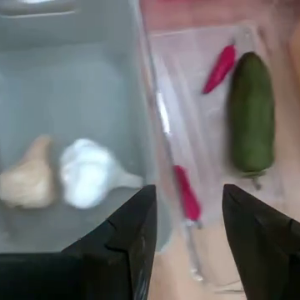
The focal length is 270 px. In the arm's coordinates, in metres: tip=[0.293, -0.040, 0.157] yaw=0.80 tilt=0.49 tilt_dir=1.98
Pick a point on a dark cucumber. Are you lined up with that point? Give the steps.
Dark cucumber: at (252, 112)
Going straight down, the gripper lands at: (142, 183)
Gap right in the picture ~ 0.099 m
Gap up in the picture ~ 0.069 m
Picture right, in the arm's axes = (cos(yaw), sin(yaw)) = (cos(0.80), sin(0.80)) = (0.697, 0.717)
Picture up, in the arm's axes = (-sin(yaw), cos(yaw)) = (-0.717, 0.697)
Move = gap right * picture right + gap up * picture up = 0.099 * (0.697, 0.717) + 0.069 * (-0.717, 0.697) = (0.020, 0.119) m
Target = tip + move = (0.293, -0.040) + (0.020, 0.119) = (0.313, 0.079) m
Distance to move = sqrt(0.020**2 + 0.119**2) = 0.121 m
Lined up (within 0.02 m)? 0.121 >= 0.02, so no
